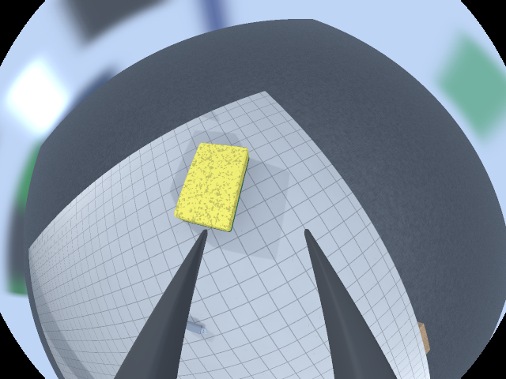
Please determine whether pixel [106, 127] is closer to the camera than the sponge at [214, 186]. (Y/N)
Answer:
N
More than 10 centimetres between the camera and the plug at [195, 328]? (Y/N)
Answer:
Y
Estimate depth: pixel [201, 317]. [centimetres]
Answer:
I'd estimate 17.3 centimetres.
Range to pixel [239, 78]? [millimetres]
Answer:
I'd say 1832 millimetres.
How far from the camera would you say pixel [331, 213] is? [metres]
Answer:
Somewhere near 0.216 metres.
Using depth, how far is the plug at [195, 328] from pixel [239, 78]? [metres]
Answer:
They're about 2.264 metres apart.
